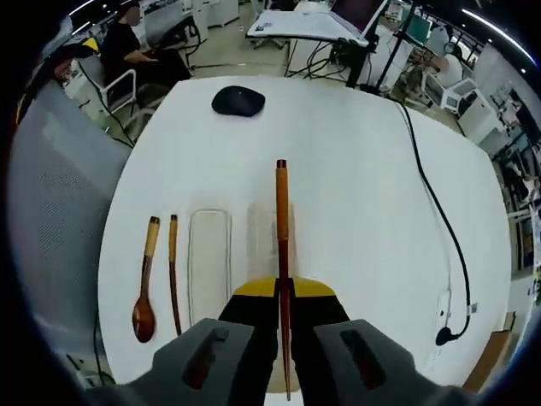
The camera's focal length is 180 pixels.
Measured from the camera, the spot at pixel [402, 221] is 22 cm away.
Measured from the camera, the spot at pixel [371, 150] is 26 cm away.
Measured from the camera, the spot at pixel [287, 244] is 12 cm away.
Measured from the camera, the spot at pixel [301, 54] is 143 cm away.
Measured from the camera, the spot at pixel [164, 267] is 19 cm away.
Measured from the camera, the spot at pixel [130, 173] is 25 cm away.
